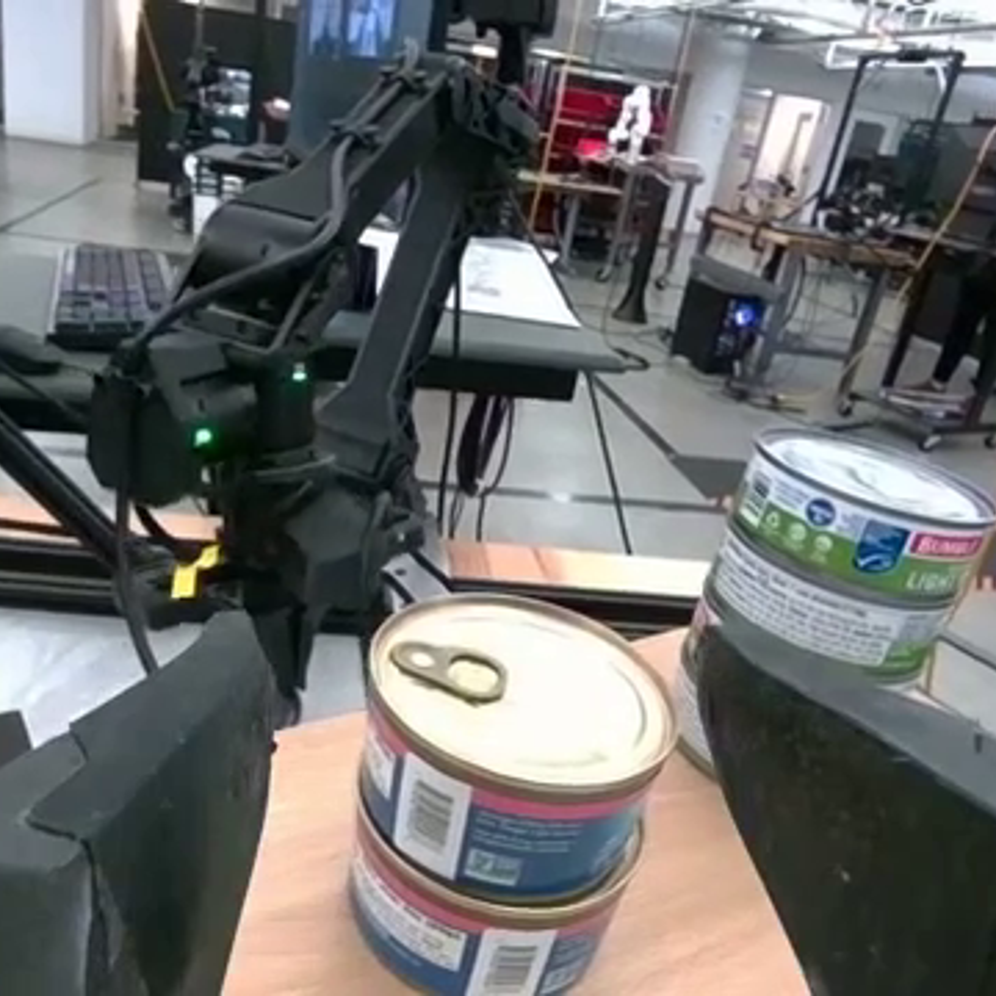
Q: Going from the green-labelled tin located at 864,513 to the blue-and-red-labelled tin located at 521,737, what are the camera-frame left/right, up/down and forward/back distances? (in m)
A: 0.124 metres to the left, 0.056 metres down, 0.074 metres back
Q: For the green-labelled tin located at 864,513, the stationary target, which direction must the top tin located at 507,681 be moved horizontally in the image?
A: right
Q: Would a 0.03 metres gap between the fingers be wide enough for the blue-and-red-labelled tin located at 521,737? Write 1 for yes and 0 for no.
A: 0
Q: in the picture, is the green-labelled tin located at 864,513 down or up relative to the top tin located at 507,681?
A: up
